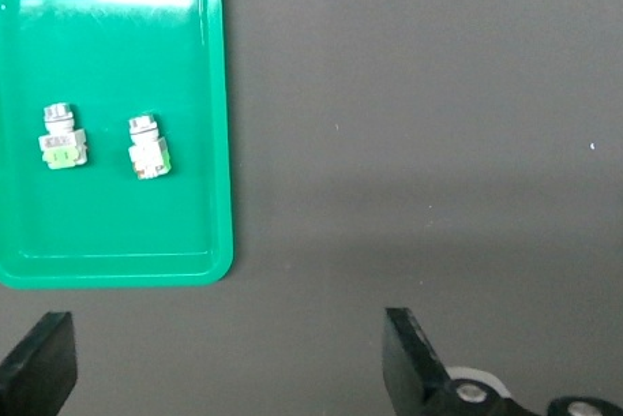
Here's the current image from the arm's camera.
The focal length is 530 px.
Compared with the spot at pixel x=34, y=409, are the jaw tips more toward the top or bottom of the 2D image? The jaw tips are closer to the top edge than the spot at pixel x=34, y=409.
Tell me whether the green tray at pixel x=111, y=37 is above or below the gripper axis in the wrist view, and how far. Go 139 mm up.
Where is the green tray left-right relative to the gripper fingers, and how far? Looks like 147 mm to the left.
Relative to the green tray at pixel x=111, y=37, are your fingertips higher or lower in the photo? In the photo, the fingertips appear lower than the green tray at pixel x=111, y=37.
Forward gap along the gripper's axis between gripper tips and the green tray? Approximately 388 mm.
